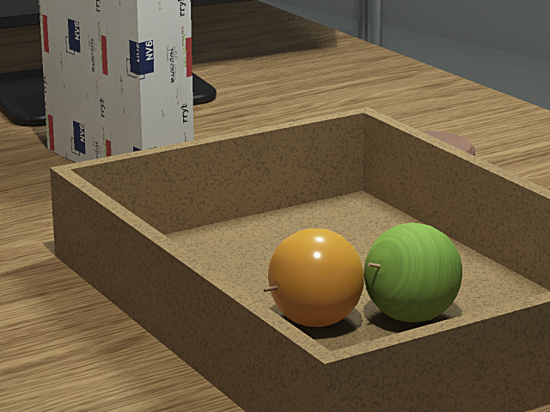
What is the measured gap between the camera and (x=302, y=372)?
96.8 centimetres

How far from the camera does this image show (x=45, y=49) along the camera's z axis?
1.49 metres

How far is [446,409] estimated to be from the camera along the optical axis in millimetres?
1005

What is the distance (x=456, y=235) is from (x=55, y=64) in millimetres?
421

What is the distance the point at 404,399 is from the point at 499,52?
147.23 inches

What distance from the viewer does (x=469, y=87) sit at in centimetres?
171.5

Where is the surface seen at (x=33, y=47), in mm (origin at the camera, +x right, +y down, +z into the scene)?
(-280, -184, 1873)

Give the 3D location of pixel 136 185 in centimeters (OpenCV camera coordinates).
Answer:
(-11.2, -1.6, 129.5)

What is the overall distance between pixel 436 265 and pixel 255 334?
17.4 centimetres

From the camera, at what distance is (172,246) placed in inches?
43.72

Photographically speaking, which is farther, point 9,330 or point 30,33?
point 30,33

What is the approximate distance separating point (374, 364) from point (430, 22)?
392.0cm

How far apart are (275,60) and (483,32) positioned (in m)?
2.95

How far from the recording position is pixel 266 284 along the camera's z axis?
1228mm

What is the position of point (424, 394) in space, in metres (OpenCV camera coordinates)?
(0.092, 0.116, 0.991)

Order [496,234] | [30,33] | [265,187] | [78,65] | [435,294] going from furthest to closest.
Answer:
1. [30,33]
2. [78,65]
3. [265,187]
4. [496,234]
5. [435,294]

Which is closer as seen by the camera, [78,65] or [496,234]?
[496,234]

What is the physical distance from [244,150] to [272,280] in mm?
223

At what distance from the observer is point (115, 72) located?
4.618 feet

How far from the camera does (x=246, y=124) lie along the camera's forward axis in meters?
1.60

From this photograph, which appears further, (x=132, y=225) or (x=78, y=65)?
(x=78, y=65)

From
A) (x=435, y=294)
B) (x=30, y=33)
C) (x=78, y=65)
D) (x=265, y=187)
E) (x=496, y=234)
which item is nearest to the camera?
(x=435, y=294)

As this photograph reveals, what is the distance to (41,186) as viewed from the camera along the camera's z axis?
143.9 centimetres
